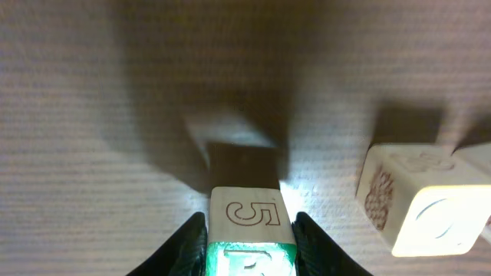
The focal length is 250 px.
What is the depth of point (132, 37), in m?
0.080
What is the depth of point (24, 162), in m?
0.095
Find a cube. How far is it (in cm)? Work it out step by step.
Location: (251, 238)
Edge pixels: (209, 231), (291, 231)
Apparent span = 291 - 209 = 82 px
Actual span ~ 2.8 cm
Depth = focal length * actual span / apparent span = 250 * 2.8 / 82 = 8.5 cm
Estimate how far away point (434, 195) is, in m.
0.078
